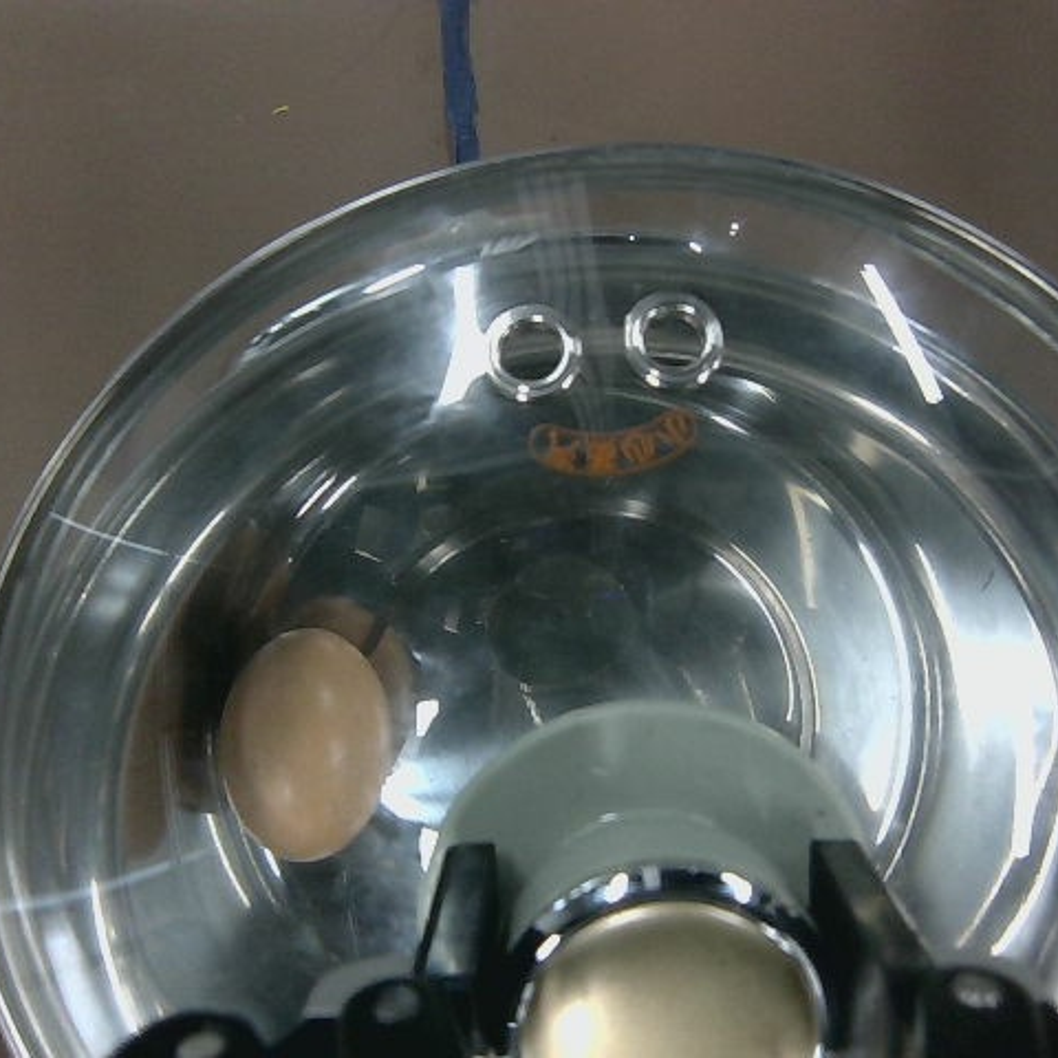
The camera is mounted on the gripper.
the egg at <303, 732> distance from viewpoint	25.3 centimeters.
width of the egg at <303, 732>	4.2 centimeters.
